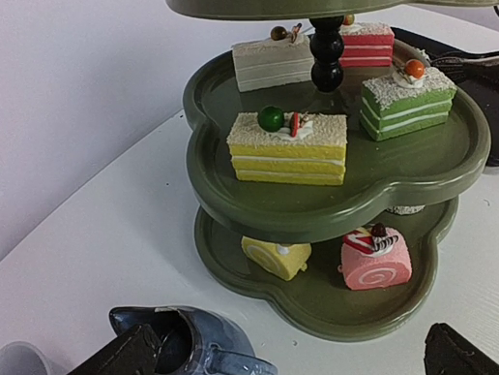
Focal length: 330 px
(1) Poking the yellow cake at x=280, y=260 so it drifts toward the pink cake at x=371, y=265: right or left side, as the camera sees it?
Solution: left
(2) If the yellow cake at x=280, y=260 and the green cake at x=403, y=104 were packed into a tray keeping their left-to-right order from the photo, which end would the green cake at x=403, y=104 go in, left or right?
Solution: right
(3) Should a centred tool travel towards or away from the left side of the frame to grab the pink cake at x=371, y=265?
Solution: away from
